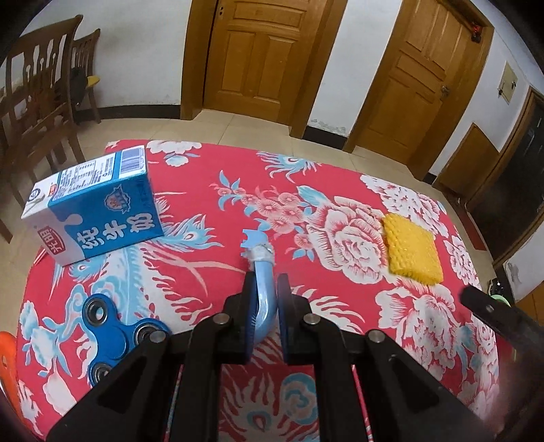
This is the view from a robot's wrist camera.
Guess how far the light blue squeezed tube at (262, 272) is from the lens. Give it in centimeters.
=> Approx. 11.6 centimeters
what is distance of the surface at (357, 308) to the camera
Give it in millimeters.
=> Approx. 147 millimeters
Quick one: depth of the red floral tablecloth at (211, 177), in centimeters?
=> Approx. 21.0 centimeters
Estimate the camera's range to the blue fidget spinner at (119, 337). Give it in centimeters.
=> Approx. 9.0 centimeters
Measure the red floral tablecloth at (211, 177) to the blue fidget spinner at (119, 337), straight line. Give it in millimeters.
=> Approx. 172 millimeters
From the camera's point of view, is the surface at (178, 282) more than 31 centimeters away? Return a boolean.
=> False
